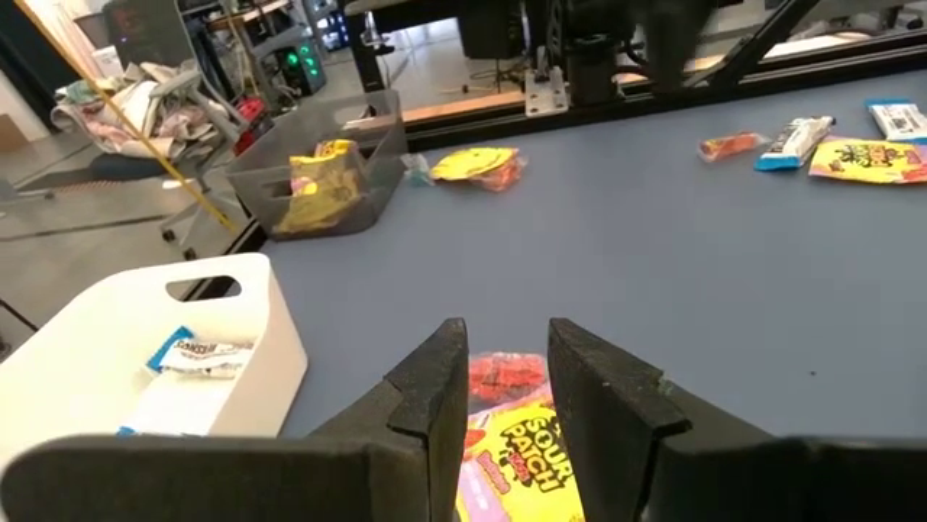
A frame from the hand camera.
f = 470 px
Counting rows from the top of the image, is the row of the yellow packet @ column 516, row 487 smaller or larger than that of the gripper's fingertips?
Larger
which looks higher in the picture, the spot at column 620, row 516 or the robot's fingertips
The robot's fingertips
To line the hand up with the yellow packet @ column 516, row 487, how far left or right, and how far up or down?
Right: 0 inches, then down: 4 inches
